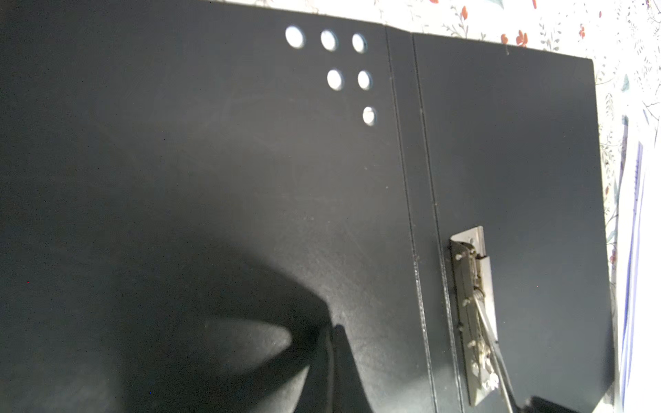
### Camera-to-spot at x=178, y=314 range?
Around 7.1 centimeters.

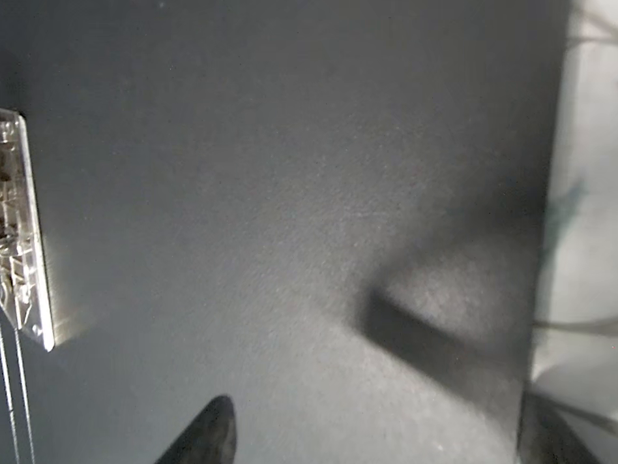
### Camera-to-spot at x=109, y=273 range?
Around 17.8 centimeters.

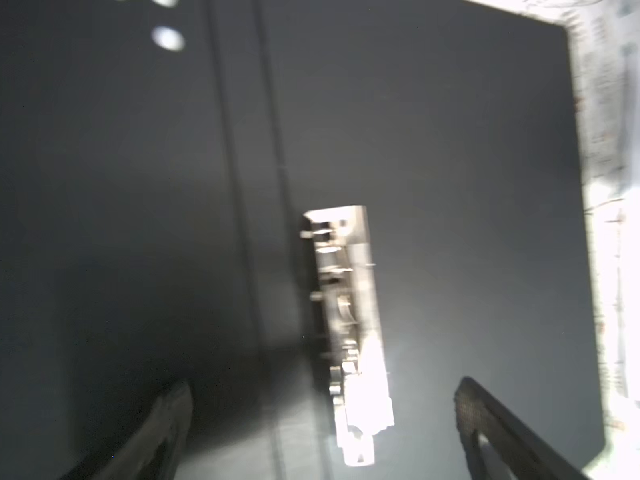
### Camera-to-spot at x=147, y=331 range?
Around 9.5 centimeters.

